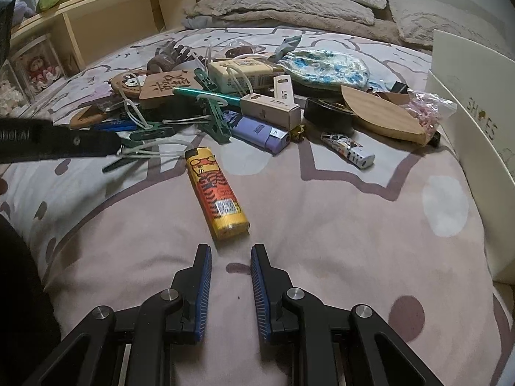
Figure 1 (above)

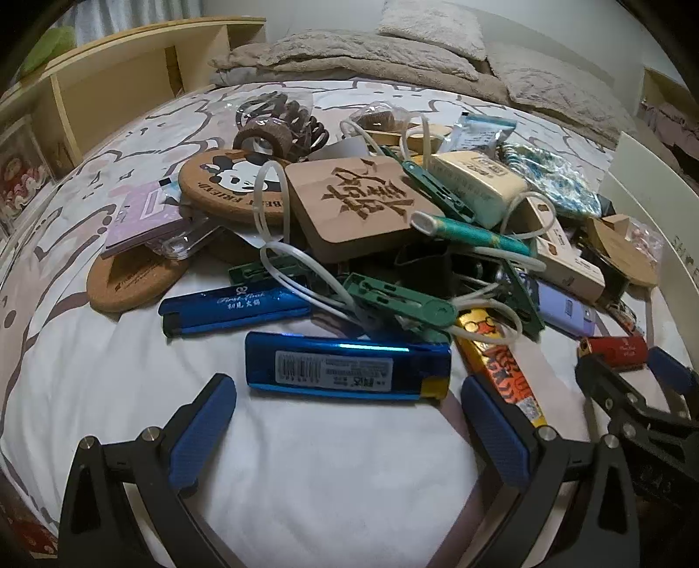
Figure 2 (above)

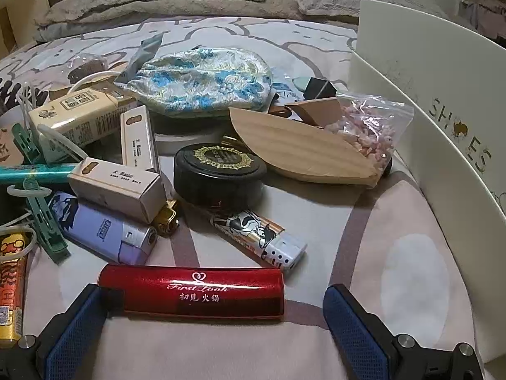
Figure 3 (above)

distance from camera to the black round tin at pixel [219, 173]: 117 mm
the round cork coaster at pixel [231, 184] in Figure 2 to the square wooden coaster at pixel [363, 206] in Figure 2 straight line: 75 mm
